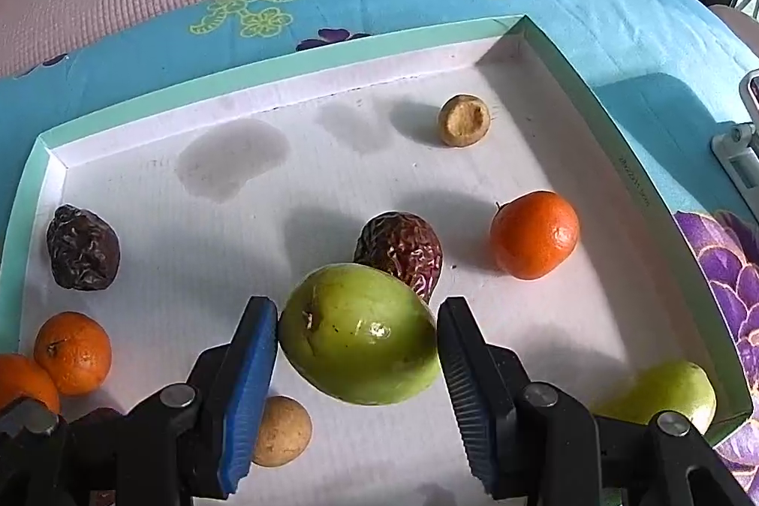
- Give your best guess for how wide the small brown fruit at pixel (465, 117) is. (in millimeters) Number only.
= 25
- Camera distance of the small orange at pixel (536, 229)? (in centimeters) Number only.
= 16
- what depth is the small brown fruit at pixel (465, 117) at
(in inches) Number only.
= 8
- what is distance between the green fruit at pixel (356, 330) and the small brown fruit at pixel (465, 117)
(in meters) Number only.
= 0.13
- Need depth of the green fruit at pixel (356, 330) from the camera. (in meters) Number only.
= 0.11
